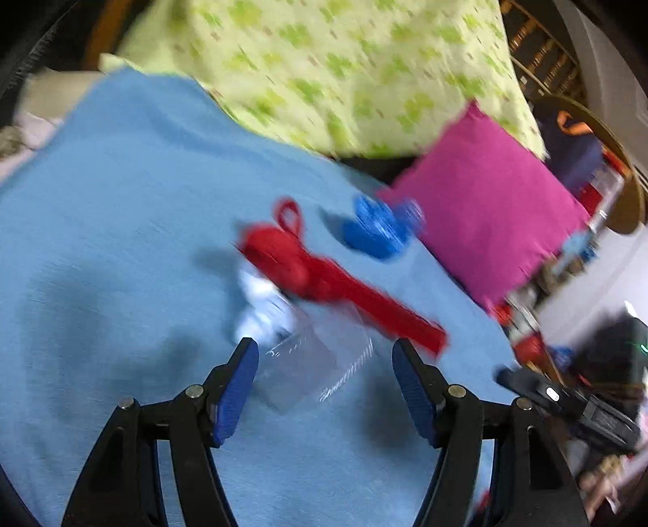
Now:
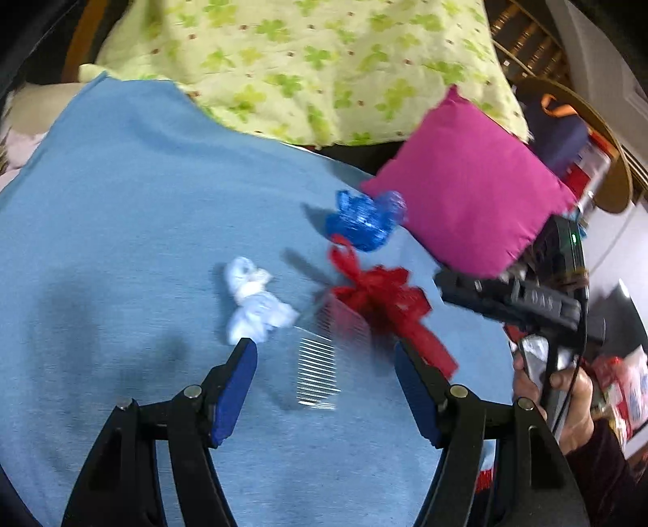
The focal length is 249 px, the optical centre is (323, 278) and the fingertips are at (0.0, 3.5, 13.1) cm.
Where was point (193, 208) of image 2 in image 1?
[209, 206]
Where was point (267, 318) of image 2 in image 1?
[278, 319]
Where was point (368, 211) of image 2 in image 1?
[386, 220]
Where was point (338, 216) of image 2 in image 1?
[355, 223]
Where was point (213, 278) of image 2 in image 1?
[223, 275]
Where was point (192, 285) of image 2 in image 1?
[201, 281]
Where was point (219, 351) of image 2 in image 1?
[224, 350]
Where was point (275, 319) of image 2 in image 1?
[286, 321]
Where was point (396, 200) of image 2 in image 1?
[414, 209]
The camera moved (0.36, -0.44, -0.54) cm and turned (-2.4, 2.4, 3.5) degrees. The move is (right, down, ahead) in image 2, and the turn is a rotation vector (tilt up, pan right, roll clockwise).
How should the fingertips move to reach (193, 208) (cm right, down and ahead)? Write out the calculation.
Match in image 1: (209, 206)
Lens distortion: too large to triangulate
Estimated depth: about 24.8 cm
Right of the camera: about -14.8 cm
Down from the camera: about -7.9 cm
From the fingertips = (right, down, depth) - fingertips = (-14.8, -7.9, 24.8) - (0.0, 3.5, 13.1) = (-14.8, -11.4, 11.7) cm
If I closed now, would that point be between the fingertips? no
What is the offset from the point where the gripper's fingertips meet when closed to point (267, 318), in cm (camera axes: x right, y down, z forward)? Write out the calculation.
Match in image 1: (278, 319)
Lens distortion: small
With the camera's turn undone = (278, 319) rotated by (2.4, -2.4, -3.5) degrees = (270, 312)
Disparity in y = 312 - 318 = -6 px, too small to triangulate
Estimated depth: about 17.7 cm
Right of the camera = (x - centre x) * depth / focal length = (267 - 323) * 17.7 / 249 = -4.0 cm
Down from the camera = (y - centre y) * depth / focal length = (318 - 278) * 17.7 / 249 = 2.8 cm
From the fingertips = (right, down, depth) - fingertips = (-4.0, 2.8, 17.7) - (0.0, 3.5, 13.1) = (-4.0, -0.7, 4.6) cm
If I closed now, would that point be between the fingertips? no
